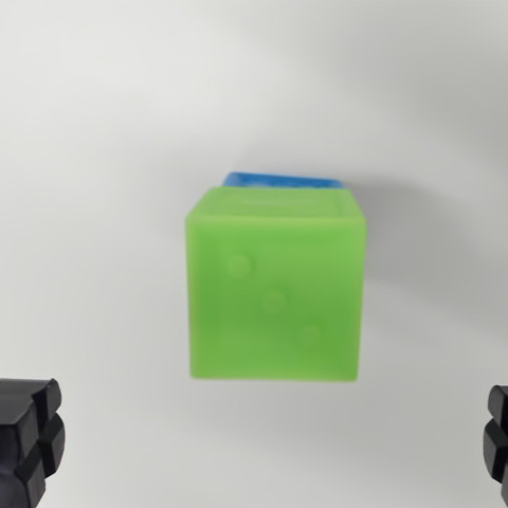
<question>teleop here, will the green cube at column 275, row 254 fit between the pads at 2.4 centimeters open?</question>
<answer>no</answer>
